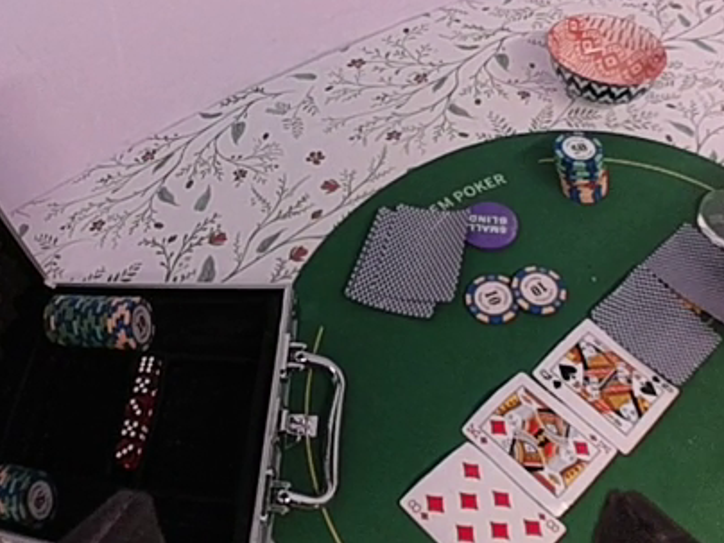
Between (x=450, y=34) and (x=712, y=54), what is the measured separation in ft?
0.990

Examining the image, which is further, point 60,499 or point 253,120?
point 253,120

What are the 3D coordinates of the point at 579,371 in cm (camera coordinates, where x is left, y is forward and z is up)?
(-14.5, 38.8, -6.9)

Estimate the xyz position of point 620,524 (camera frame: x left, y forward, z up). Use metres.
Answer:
(-0.041, 0.086, -0.041)

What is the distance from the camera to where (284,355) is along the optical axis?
39.1 cm

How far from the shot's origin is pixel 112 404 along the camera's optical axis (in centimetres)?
40.5

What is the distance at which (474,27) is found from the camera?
0.641 metres

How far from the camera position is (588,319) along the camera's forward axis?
16.26 inches

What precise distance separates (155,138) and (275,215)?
0.183 metres

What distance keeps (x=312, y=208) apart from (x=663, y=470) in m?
0.337

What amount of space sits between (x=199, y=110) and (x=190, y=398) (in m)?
0.329

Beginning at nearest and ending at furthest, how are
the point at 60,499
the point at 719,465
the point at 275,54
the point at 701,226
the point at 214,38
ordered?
the point at 719,465 → the point at 60,499 → the point at 701,226 → the point at 214,38 → the point at 275,54

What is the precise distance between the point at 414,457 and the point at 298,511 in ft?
0.263

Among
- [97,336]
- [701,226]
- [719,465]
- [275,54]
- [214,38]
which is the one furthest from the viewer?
[275,54]

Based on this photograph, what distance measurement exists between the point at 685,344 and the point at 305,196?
1.072ft

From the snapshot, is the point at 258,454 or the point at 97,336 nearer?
the point at 258,454

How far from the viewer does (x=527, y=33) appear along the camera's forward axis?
624 millimetres

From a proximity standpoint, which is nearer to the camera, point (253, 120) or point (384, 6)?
point (253, 120)

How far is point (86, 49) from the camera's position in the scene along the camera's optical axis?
0.492 m

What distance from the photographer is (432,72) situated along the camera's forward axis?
1.958 feet

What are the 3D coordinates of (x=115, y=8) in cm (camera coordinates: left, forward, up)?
(22.2, 48.0, 23.1)

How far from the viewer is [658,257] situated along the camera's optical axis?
0.432 meters

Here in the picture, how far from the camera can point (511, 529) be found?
0.335 meters
